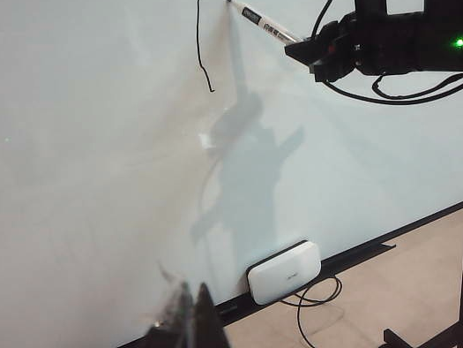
[request] Robot, is the pen at column 265, row 28 under 18 cm from your finger tips? (Y/N)
[reply] N
